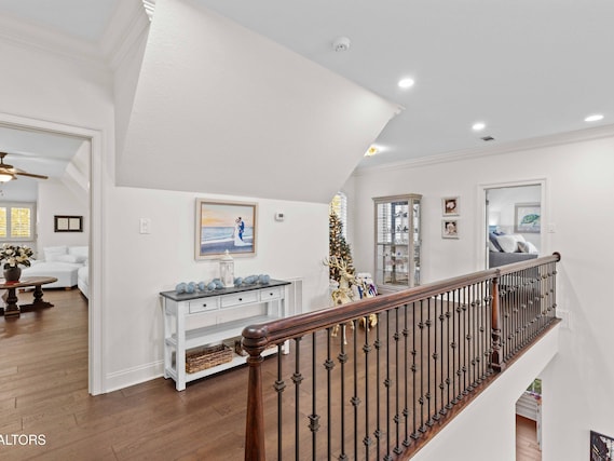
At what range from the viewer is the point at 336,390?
2.62 meters

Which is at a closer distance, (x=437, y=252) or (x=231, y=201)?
(x=231, y=201)

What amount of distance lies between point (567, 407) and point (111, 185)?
5.81 m

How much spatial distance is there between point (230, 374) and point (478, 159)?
4604 millimetres

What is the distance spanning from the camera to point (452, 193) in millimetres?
5417

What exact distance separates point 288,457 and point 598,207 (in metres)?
4.50

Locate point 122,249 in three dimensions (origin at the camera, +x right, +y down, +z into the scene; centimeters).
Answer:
(-149, 16, 260)

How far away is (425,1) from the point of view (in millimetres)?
1911

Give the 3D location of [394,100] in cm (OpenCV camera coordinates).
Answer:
(86, -129, 332)

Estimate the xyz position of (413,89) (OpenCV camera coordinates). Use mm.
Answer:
(966, -1289, 3049)

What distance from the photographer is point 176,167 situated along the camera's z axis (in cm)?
278

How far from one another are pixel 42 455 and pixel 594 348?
5.49 meters

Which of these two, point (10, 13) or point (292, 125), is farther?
point (292, 125)

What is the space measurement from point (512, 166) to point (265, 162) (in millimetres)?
3654

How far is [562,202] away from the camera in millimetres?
4353

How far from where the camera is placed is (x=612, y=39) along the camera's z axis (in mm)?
2332

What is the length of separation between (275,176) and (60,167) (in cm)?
508

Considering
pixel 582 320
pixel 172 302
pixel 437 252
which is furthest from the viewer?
pixel 437 252

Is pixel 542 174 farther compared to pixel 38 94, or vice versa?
pixel 542 174

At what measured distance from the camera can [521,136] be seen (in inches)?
176

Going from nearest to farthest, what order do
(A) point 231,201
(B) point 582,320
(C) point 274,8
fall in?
(C) point 274,8 → (A) point 231,201 → (B) point 582,320

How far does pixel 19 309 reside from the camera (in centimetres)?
496

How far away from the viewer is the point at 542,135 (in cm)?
442
